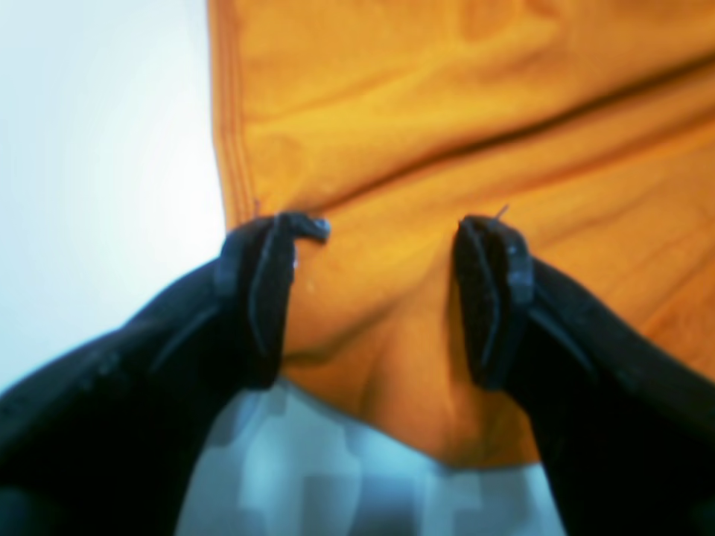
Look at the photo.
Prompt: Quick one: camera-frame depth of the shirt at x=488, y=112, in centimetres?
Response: The shirt at x=488, y=112 appears at a camera distance of 12.7 centimetres.

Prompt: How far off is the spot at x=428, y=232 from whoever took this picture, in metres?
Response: The spot at x=428, y=232 lies at roughly 0.122 metres from the camera.

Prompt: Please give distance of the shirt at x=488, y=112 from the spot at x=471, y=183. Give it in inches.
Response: The distance separating the shirt at x=488, y=112 and the spot at x=471, y=183 is roughly 0.9 inches.

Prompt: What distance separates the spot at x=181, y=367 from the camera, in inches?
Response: The spot at x=181, y=367 lies at roughly 2.9 inches from the camera.

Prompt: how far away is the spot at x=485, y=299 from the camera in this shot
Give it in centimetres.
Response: From the lens, the spot at x=485, y=299 is about 8.4 centimetres away.

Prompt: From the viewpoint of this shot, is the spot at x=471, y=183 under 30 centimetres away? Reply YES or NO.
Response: YES

